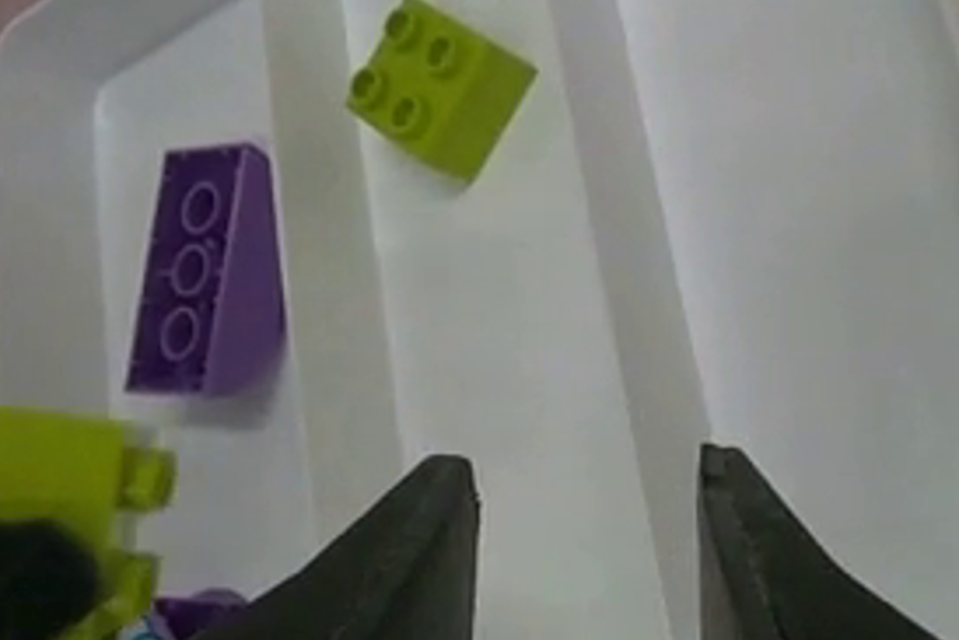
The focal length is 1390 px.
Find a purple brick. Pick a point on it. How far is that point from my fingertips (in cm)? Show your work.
Where the fingertips would meet: at (584, 482), depth ~ 14.9 cm
Purple brick: at (211, 313), depth ~ 34.1 cm
Ahead = object depth - fingertip depth = 34.1 - 14.9 = 19.2 cm
Right of the fingertips ~ -9.9 cm
Down from the fingertips ~ -1.7 cm
Straight-line distance = sqrt(ahead**2 + right**2 + down**2) = sqrt(19.2**2 + (-9.9)**2 + (-1.7)**2) = 21.7 cm
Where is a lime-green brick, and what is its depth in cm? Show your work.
Pixel: (442, 85)
Edge pixels: (376, 52), (502, 127)
Apparent size = sqrt((502 - 376)**2 + (127 - 52)**2) = 147 px
Real size ~ 3.5 cm
Depth = focal length * real size / apparent size = 1390 * 3.5 / 147 = 33.1 cm
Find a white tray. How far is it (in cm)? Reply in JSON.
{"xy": [733, 232], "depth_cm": 28.6}
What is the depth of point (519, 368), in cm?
30.8
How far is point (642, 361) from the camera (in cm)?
26.6
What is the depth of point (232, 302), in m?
0.33
